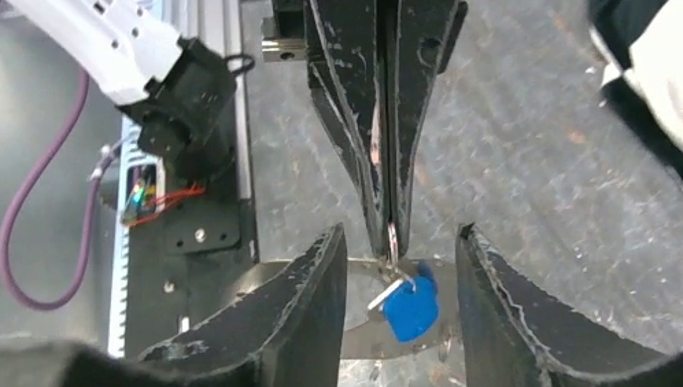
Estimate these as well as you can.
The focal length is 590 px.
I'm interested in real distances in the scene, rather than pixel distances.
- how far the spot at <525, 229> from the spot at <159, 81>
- approximately 345 mm
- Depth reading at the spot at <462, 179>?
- approximately 581 mm
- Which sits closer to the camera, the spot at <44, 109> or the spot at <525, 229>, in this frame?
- the spot at <525, 229>
